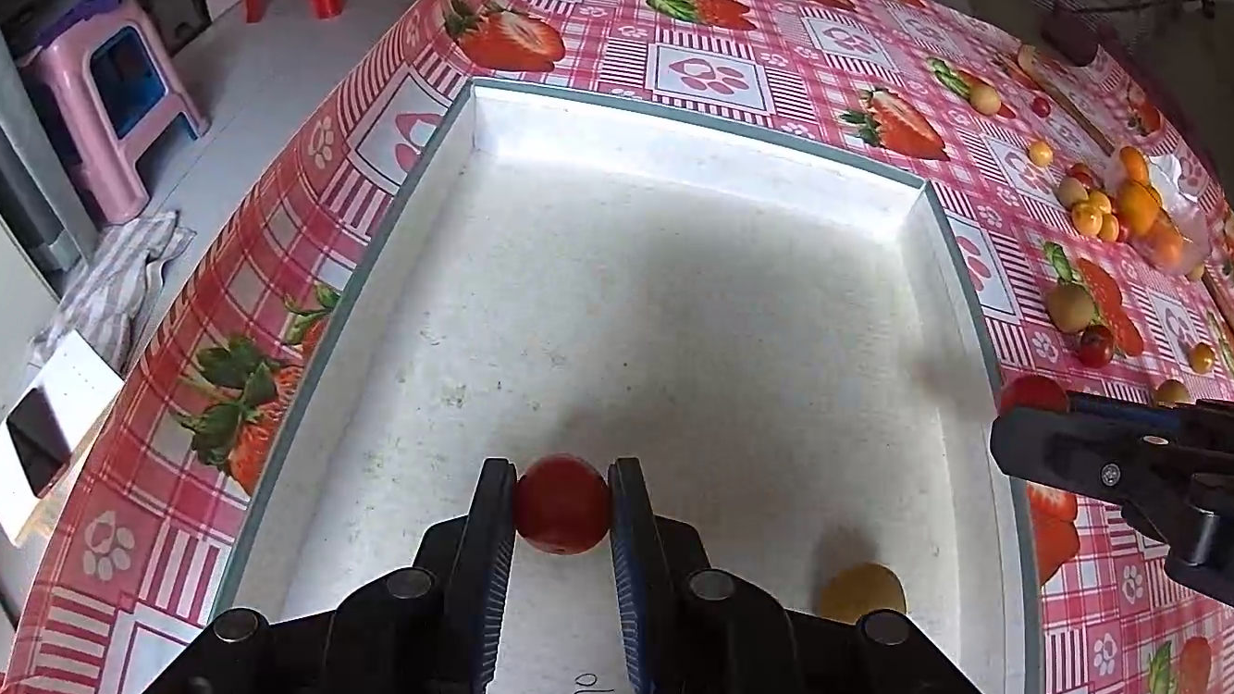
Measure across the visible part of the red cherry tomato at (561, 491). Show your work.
Actual span ≈ 2.2 cm
Endpoints: (561, 453), (561, 554)
Span in pixels = 554 − 453 = 101 px
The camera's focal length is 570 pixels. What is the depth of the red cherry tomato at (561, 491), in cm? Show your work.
Depth = focal length × actual span / span in pixels = 570 × 2.2 / 101 = 12.4 cm
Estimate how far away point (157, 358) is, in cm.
12.0
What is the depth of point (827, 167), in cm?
22.2
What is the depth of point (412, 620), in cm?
7.2
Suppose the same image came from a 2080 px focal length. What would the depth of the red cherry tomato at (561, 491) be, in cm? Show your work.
Depth = focal length × actual span / span in pixels = 2080 × 2.2 / 101 = 45.3 cm
